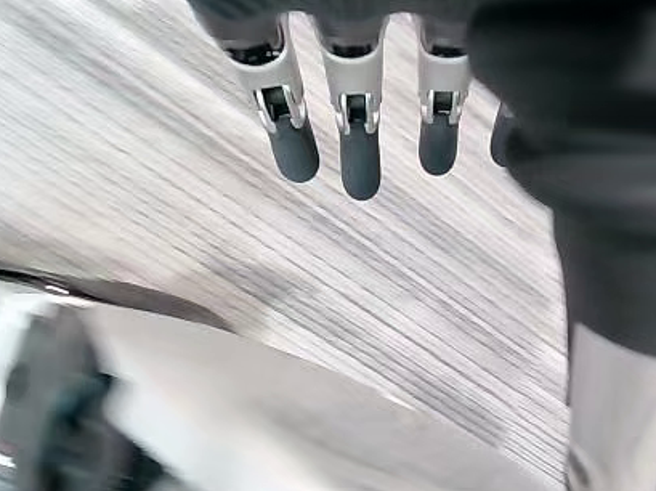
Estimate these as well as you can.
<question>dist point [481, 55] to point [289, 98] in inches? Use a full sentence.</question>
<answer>Between point [481, 55] and point [289, 98], the distance is 3.6 inches.</answer>
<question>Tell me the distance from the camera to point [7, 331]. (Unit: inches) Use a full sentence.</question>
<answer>Seen from the camera, point [7, 331] lies at a depth of 11.6 inches.</answer>
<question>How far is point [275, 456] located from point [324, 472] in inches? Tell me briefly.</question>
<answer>Straight-line distance, point [275, 456] to point [324, 472]: 0.6 inches.</answer>
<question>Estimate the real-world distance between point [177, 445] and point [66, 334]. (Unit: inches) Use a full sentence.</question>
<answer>The distance separating point [177, 445] and point [66, 334] is roughly 3.1 inches.</answer>
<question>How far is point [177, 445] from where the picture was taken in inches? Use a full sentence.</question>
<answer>Point [177, 445] appears at a camera distance of 5.3 inches.</answer>
